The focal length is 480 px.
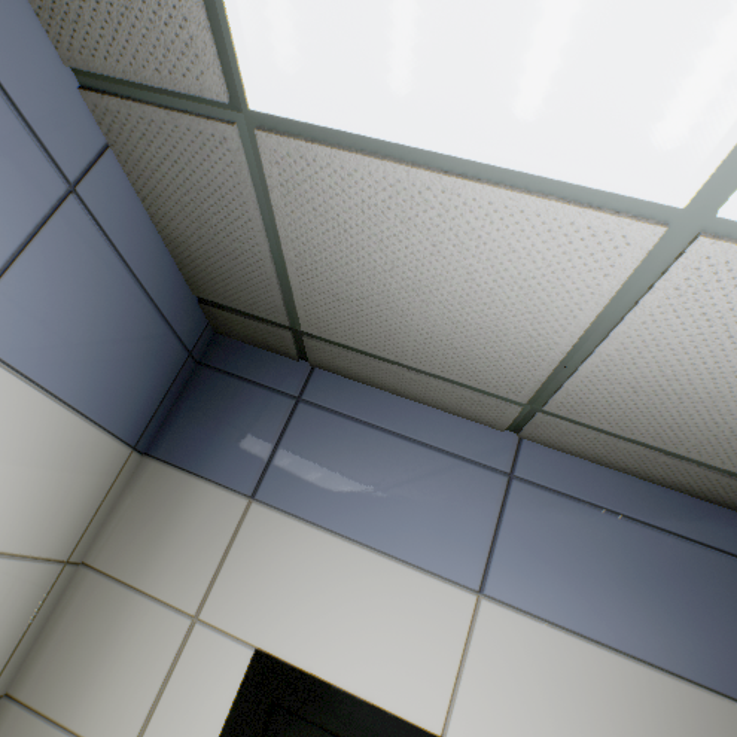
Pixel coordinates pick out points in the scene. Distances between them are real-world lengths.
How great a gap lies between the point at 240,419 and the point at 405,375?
79 cm

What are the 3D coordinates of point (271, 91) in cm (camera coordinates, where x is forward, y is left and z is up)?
(105, 22, 61)

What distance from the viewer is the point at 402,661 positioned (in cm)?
176

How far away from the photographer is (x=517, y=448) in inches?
83.7

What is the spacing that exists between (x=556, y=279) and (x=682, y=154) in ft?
1.31

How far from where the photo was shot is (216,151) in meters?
1.26

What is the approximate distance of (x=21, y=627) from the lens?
65.1 inches

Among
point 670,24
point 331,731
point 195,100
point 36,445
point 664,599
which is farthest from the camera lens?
point 664,599

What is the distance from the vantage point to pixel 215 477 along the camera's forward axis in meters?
2.05

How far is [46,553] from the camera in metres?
1.67

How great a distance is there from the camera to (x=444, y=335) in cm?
165

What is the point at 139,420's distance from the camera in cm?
198

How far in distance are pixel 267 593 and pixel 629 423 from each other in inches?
58.6

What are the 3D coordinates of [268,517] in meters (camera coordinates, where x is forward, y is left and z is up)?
(1.98, 0.43, -0.63)

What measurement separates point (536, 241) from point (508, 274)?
0.14 m

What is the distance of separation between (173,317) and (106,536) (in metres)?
0.97

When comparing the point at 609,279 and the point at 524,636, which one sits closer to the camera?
the point at 609,279

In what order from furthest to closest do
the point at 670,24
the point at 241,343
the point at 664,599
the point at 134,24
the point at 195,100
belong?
the point at 241,343
the point at 664,599
the point at 195,100
the point at 134,24
the point at 670,24

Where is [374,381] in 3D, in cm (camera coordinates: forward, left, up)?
(219, -2, -7)

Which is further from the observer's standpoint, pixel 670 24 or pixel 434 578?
pixel 434 578

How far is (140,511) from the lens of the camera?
1979 millimetres

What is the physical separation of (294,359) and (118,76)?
4.45 ft

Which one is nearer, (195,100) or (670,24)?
(670,24)
